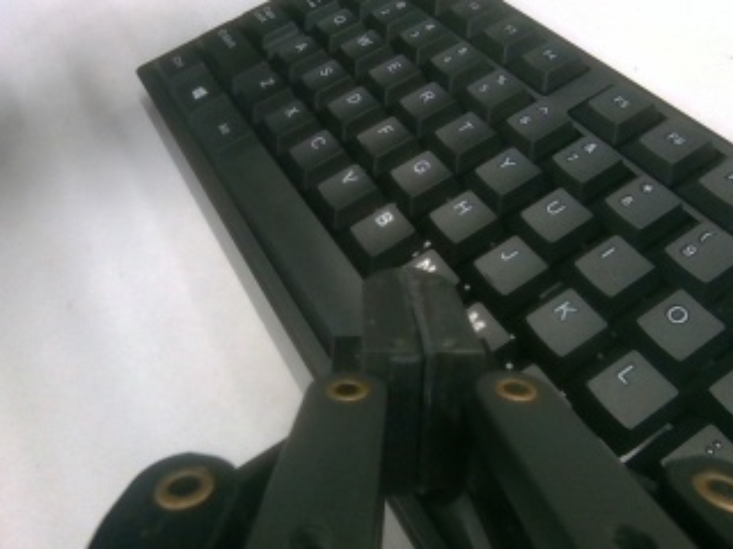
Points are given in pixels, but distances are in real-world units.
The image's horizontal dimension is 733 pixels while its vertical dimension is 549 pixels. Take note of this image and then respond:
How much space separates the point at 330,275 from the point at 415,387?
0.197 ft

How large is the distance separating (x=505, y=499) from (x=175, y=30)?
246 mm

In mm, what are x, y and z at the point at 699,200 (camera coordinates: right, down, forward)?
(84, -19, 127)

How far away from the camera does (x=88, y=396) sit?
14.0 cm

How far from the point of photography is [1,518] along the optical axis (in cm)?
12.5

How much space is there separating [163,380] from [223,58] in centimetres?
11.9

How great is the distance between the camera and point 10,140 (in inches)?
8.04

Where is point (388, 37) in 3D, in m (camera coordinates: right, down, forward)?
(0.008, -0.085, 0.178)

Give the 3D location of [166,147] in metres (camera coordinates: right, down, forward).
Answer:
(-0.077, -0.049, 0.190)

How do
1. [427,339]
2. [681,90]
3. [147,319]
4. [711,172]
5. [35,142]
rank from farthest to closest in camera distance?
[35,142]
[681,90]
[147,319]
[711,172]
[427,339]

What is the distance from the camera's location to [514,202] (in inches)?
5.24

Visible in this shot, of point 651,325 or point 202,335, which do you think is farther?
point 202,335

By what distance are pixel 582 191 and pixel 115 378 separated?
14.0 centimetres

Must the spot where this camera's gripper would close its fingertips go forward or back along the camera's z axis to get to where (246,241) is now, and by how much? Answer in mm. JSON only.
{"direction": "forward", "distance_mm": 32}

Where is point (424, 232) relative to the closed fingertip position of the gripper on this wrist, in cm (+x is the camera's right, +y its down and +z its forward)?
(0.9, -1.8, 2.3)

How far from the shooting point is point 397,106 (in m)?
0.158

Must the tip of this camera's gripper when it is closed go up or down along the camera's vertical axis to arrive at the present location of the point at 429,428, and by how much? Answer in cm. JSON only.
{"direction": "down", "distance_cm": 1.7}

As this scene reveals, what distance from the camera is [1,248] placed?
0.570 feet

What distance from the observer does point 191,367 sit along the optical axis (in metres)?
0.141

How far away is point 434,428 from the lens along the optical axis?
0.076 metres

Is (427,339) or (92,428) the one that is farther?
(92,428)

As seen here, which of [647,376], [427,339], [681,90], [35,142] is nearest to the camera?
[427,339]

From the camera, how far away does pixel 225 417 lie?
132mm

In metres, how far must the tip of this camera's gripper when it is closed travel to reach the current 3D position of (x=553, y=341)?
0.035

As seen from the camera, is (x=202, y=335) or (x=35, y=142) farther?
(x=35, y=142)

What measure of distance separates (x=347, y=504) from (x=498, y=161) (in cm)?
11.1
